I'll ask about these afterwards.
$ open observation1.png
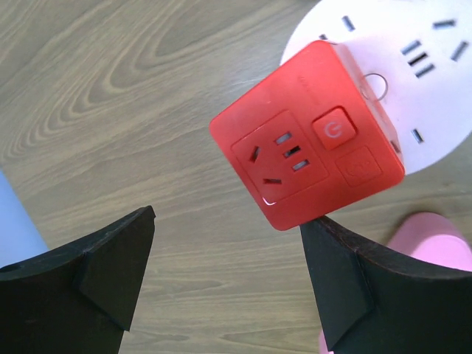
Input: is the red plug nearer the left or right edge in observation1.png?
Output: Right
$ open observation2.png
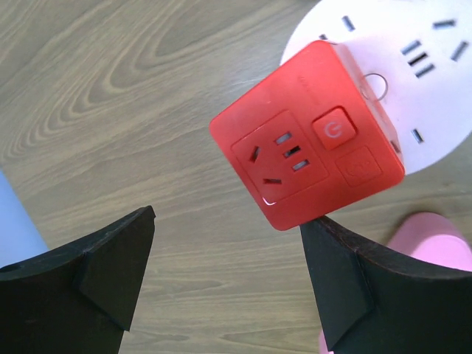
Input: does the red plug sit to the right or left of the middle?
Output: Right
